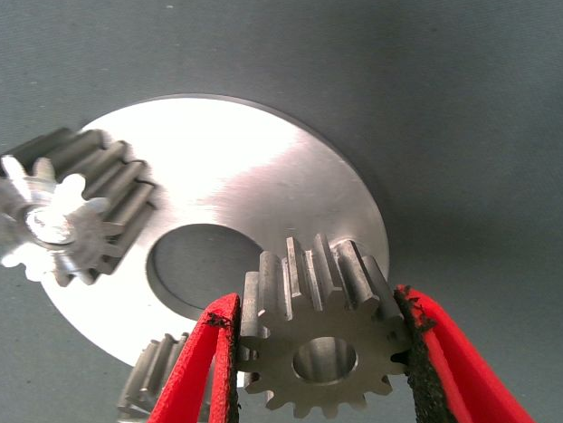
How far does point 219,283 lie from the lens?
14.9cm

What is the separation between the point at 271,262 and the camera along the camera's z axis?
0.094 meters

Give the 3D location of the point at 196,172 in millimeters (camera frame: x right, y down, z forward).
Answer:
(-28, -13, 117)

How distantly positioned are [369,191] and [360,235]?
0.017 metres

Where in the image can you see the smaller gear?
(318,337)

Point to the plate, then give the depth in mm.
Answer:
[267, 188], 119 mm

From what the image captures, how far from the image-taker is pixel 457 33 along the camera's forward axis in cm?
10.2

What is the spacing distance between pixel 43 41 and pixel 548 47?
15.3 cm

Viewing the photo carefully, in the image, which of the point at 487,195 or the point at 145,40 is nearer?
the point at 145,40

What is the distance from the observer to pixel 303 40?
0.339 ft

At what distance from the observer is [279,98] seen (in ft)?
0.363

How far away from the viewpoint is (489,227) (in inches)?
5.15

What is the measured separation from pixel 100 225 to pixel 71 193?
11mm

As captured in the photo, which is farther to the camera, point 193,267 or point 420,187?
point 193,267

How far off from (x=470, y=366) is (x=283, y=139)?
78 millimetres

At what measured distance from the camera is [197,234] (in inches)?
5.32

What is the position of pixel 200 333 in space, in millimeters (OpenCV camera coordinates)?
(-17, 26, 75)

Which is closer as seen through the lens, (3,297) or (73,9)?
(73,9)

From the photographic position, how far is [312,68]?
0.350 feet
